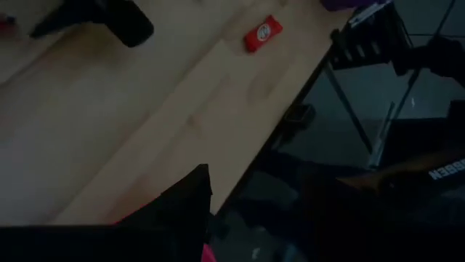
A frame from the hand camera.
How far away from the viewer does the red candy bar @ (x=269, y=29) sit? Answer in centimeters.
43.6 cm
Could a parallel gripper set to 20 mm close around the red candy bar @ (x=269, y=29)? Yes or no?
No
